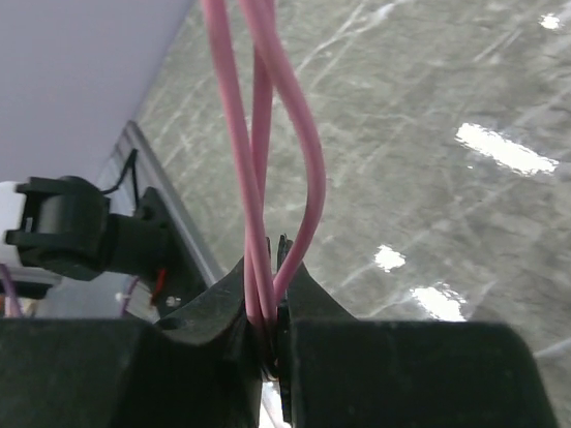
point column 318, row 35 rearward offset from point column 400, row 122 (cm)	8.7
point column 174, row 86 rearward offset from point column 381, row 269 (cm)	31.4
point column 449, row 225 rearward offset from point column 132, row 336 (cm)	20.2
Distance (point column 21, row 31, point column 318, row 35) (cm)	42.9
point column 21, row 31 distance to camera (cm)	53.6
